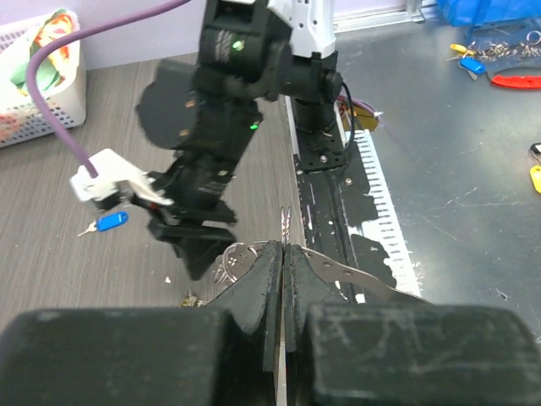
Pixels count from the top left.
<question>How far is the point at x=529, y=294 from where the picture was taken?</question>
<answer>413 millimetres</answer>
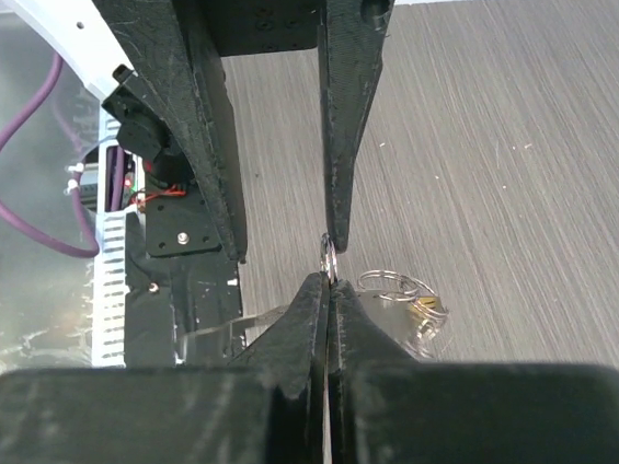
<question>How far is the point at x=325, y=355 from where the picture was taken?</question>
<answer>88 millimetres</answer>
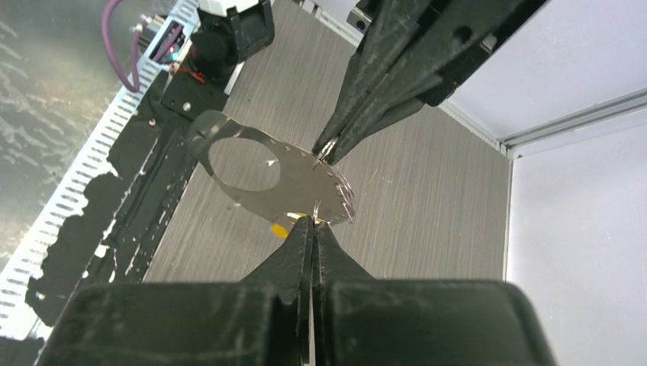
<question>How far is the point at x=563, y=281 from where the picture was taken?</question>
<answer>678 millimetres</answer>
